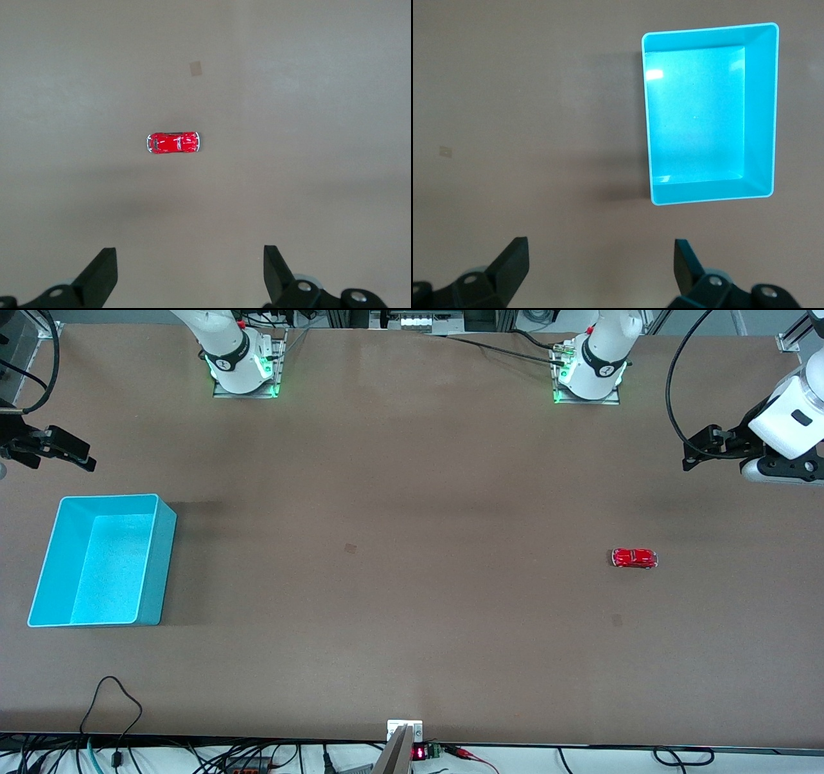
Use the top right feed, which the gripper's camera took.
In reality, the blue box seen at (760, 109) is 25.1 centimetres wide.
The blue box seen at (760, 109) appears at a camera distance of 50.0 centimetres.
